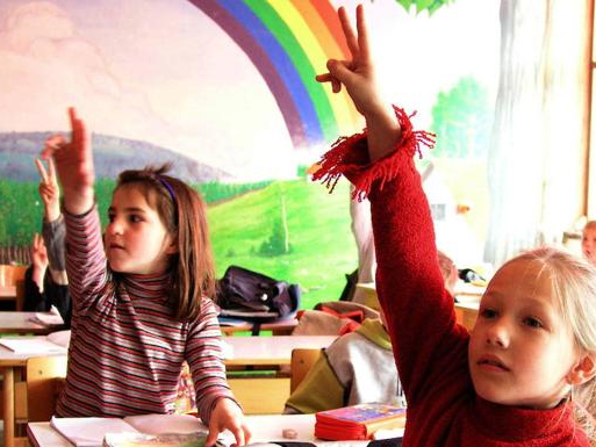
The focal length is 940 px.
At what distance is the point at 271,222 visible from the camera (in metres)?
6.77

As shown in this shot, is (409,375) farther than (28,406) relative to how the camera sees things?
No

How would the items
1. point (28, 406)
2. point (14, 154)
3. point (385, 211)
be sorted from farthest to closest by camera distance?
point (14, 154)
point (28, 406)
point (385, 211)

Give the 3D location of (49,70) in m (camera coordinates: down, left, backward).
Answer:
(-1.03, 1.67, -6.34)

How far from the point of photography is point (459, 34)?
286 inches

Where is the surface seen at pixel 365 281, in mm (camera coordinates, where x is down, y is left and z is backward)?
(344, -399, -5578)

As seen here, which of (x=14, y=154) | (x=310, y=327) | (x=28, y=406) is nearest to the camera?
(x=28, y=406)

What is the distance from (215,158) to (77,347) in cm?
468

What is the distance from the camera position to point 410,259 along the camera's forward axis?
121 centimetres

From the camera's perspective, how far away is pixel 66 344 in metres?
3.37

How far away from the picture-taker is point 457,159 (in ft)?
23.8

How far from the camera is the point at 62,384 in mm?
2250

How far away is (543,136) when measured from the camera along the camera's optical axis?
23.4 feet

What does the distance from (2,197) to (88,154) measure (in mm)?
4743

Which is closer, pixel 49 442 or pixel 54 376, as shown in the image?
pixel 49 442

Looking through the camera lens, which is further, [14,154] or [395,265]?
[14,154]

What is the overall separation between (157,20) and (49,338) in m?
3.56

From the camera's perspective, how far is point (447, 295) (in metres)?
1.26

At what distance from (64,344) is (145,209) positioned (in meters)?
1.44

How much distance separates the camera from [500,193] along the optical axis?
722 centimetres

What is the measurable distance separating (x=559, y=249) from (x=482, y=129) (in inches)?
238

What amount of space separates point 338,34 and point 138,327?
519cm

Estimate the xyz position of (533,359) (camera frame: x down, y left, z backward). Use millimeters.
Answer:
(171, -297, -1186)
